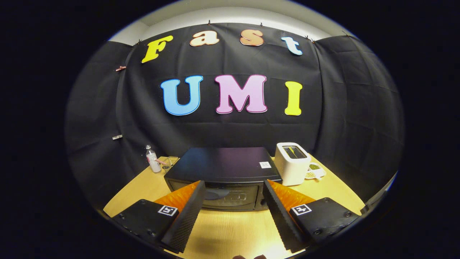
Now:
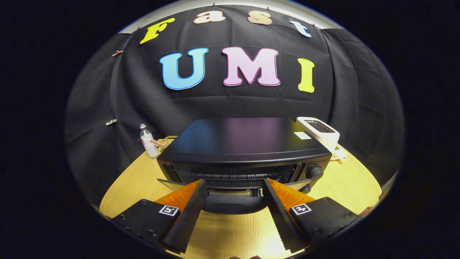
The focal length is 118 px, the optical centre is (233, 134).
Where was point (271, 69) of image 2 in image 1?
[258, 97]
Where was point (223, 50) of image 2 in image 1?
[216, 78]
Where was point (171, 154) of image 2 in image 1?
[172, 173]
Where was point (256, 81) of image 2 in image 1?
[245, 109]
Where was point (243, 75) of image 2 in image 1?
[233, 103]
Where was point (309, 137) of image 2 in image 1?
[270, 166]
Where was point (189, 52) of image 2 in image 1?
[186, 79]
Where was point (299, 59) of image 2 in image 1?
[286, 83]
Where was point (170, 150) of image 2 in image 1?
[171, 170]
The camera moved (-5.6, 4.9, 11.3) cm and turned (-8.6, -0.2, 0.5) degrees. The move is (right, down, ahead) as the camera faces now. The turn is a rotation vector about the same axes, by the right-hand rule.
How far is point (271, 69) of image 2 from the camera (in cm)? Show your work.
Same point in image 1: (258, 97)
Lens distortion: too large to triangulate
Depth by eye: about 59.5 cm
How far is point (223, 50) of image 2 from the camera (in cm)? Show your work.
Same point in image 1: (216, 78)
Lens distortion: too large to triangulate
Depth by eye: about 52.6 cm
